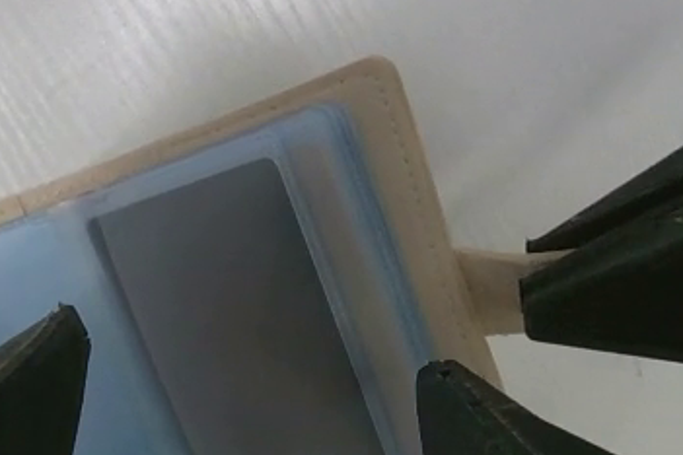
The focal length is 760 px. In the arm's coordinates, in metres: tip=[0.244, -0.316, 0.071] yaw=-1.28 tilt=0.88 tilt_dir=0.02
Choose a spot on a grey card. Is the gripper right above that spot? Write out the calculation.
Grey card: pixel (211, 263)
Spot straight below the gripper: (215, 361)
Offset right in the image ~ -0.002 m
Offset up in the image ~ 0.022 m
Image right, in the arm's axes = (cos(yaw), sin(yaw)) = (cos(-1.28), sin(-1.28)) = (0.287, -0.958)
Image up, in the arm's axes = (-sin(yaw), cos(yaw)) = (0.958, 0.287)
Move = offset right * image right + offset up * image up = -0.002 * (0.287, -0.958) + 0.022 * (0.958, 0.287) = (0.021, 0.008) m
Target = tip + move = (0.244, -0.316) + (0.021, 0.008) = (0.265, -0.308) m
Length of the move = sqrt(0.021**2 + 0.008**2) = 0.022 m
Lined up (within 0.02 m)? 0.022 >= 0.02, so no
